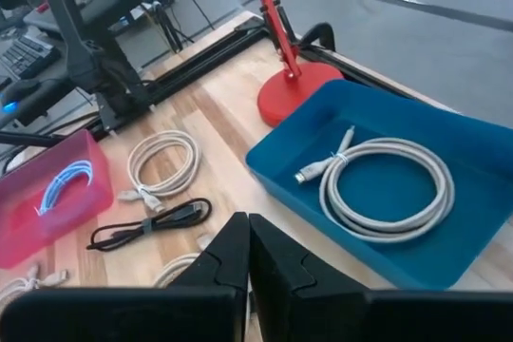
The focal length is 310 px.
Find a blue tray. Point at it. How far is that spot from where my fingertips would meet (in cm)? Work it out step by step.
Where the fingertips would meet: pixel (249, 225), depth ≈ 10.9 cm
Blue tray: pixel (386, 185), depth ≈ 37.9 cm
Ahead = object depth − fingertip depth = 37.9 − 10.9 = 27.0 cm
Right of the fingertips ≈ 19.5 cm
Down from the fingertips ≈ -0.2 cm
Straight-line distance = √(ahead² + right² + down²) = √(27.0² + 19.5² + (-0.2)²) = 33.3 cm
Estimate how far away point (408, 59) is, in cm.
176.9
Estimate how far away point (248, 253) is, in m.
0.076
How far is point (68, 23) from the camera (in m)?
0.573
